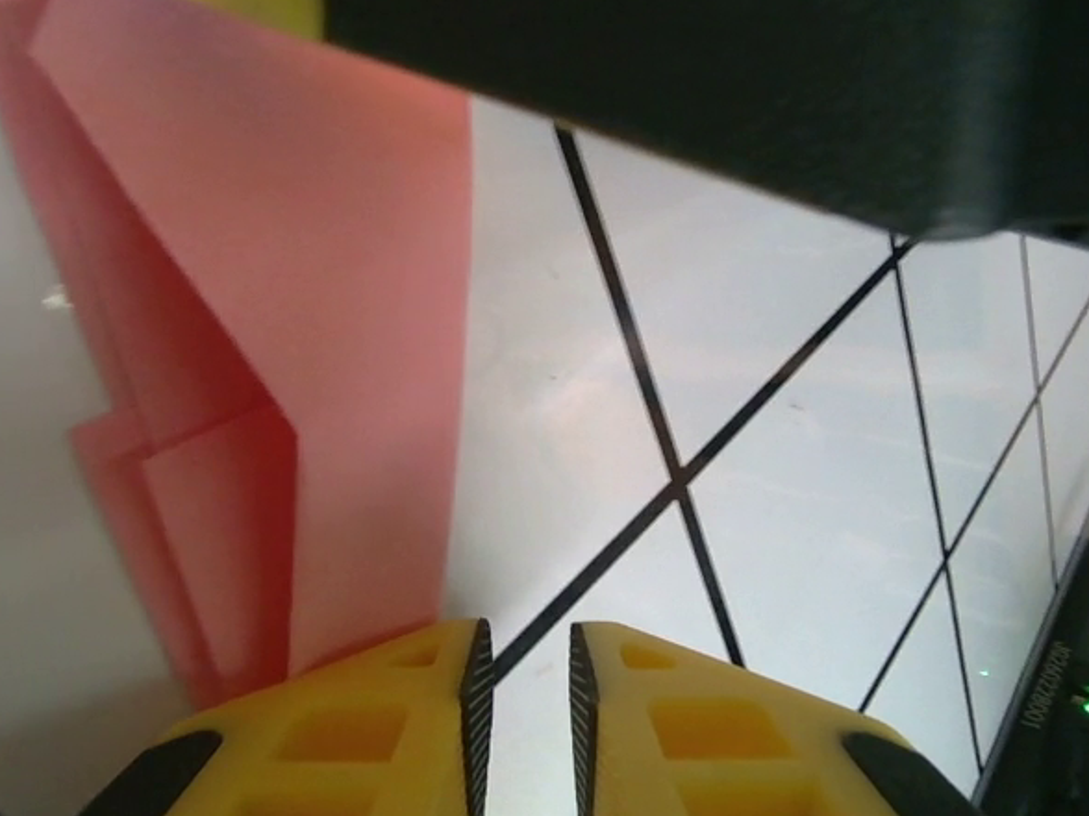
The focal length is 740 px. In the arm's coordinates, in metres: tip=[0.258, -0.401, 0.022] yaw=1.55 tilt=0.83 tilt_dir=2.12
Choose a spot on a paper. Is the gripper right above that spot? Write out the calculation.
Paper: at (250, 193)
Going straight down, the gripper lands at: (470, 626)
Gap right in the image ≈ -0.031 m
Gap up in the image ≈ 0.056 m
Image right, in the arm's axes = (cos(yaw), sin(yaw)) = (cos(1.55), sin(1.55)) = (0.021, 1.000)
Image up, in the arm's axes = (-sin(yaw), cos(yaw)) = (-1.000, 0.021)
Move = gap right · image right + gap up · image up = -0.031 · (0.021, 1.000) + 0.056 · (-1.000, 0.021) = (-0.057, -0.030) m
Target = tip + move = (0.258, -0.401) + (-0.057, -0.030) = (0.201, -0.431) m
Distance to move = √((-0.057)² + (-0.030)²) = 0.064 m
Lined up (within 0.02 m)? 0.064 ≥ 0.02, so no
